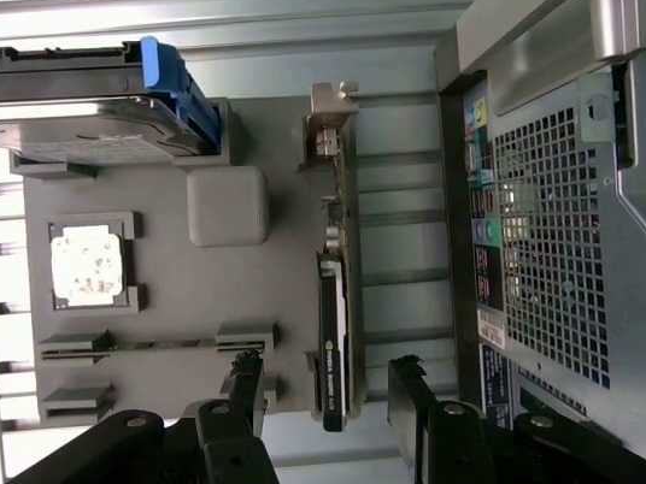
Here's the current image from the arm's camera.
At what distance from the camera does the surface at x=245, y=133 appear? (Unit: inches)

12.1 in

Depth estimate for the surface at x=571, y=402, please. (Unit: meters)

0.214 m

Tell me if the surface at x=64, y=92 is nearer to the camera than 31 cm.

yes

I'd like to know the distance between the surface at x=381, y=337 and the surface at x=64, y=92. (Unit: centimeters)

24.1 cm

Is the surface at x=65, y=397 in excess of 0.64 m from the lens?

no

